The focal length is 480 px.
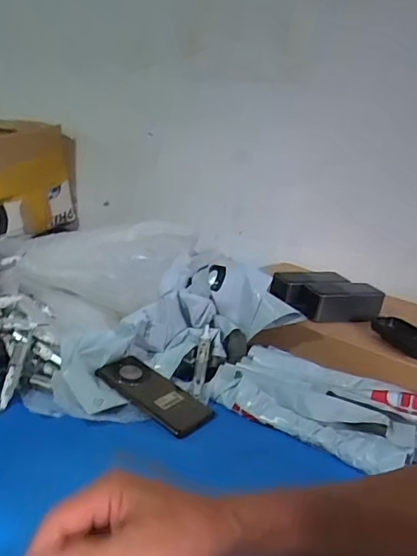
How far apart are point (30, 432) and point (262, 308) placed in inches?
14.44

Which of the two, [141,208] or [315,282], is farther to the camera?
[141,208]

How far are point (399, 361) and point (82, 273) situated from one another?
0.540 m

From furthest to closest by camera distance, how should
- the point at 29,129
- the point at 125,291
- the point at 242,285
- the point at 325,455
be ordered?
the point at 29,129 > the point at 125,291 > the point at 242,285 > the point at 325,455

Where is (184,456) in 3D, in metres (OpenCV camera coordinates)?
(-0.029, 0.217, 0.568)

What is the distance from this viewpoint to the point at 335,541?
1.055 feet

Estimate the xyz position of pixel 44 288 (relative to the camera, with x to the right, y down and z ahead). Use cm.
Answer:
(-29.1, 1.9, 83.8)

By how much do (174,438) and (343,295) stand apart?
1.148 feet

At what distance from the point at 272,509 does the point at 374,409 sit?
1.030ft

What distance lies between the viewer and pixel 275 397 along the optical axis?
630 millimetres

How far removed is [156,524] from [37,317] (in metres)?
0.510

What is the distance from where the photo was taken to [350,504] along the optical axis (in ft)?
1.070

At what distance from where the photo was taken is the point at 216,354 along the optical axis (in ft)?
2.423

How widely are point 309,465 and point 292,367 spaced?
0.503 feet

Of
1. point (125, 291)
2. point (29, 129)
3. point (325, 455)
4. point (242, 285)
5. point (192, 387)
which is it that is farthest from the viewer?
point (29, 129)

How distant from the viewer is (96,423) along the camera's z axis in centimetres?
56.7

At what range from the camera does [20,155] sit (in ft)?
3.973

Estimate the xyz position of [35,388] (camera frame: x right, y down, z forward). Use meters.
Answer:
(-0.236, 0.151, 0.630)

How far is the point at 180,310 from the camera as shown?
773 mm

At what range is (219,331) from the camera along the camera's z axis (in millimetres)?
750

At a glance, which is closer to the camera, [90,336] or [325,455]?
[325,455]

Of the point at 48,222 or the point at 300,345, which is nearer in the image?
the point at 300,345

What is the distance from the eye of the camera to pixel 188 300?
2.553ft
